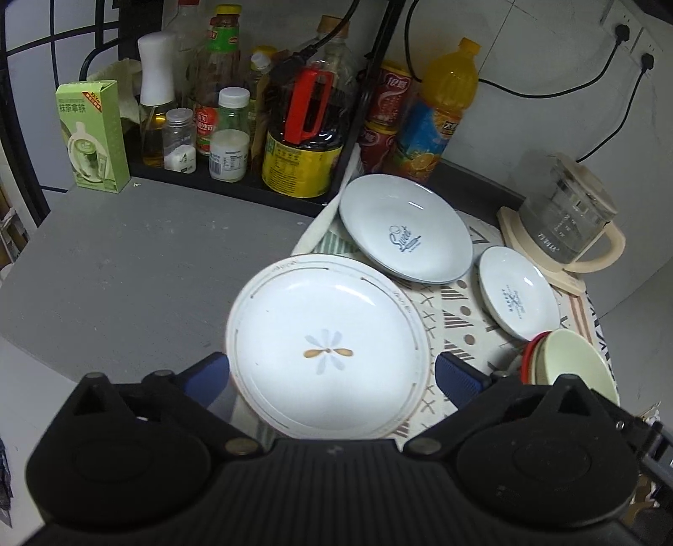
| green carton position in the image | (93, 135) |
| black rack pixel | (236, 185) |
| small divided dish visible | no |
